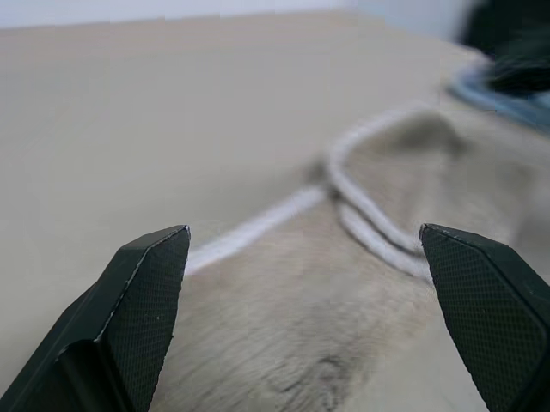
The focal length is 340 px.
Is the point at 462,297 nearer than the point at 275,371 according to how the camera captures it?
Yes

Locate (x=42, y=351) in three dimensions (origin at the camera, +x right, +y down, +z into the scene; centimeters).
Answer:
(-3.9, 2.4, 5.6)

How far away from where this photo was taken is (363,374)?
0.143 meters

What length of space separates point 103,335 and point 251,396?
9.2 centimetres

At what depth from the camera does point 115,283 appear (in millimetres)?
66

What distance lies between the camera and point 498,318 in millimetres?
67

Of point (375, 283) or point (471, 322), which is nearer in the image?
point (471, 322)

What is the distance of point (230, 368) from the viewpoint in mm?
138

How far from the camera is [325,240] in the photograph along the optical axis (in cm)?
20.5

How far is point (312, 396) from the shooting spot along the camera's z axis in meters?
0.134

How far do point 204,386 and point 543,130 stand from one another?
42.3 cm

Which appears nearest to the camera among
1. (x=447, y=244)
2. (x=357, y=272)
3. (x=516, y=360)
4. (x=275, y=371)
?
(x=516, y=360)

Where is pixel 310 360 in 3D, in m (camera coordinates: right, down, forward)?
(0.015, 0.066, 0.145)

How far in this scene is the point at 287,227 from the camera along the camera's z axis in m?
0.214

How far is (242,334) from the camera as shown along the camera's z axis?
5.96 inches

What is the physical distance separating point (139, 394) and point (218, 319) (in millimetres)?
92

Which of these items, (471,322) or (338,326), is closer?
(471,322)

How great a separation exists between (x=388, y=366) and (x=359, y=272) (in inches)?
2.08

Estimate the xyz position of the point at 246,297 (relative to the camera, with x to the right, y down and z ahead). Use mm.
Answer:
(-15, 45, 169)

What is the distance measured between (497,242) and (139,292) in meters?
0.080

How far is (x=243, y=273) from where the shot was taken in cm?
18.3

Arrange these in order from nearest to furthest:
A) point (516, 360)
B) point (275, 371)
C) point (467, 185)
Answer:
point (516, 360) < point (275, 371) < point (467, 185)

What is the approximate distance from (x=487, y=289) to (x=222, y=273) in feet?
0.443
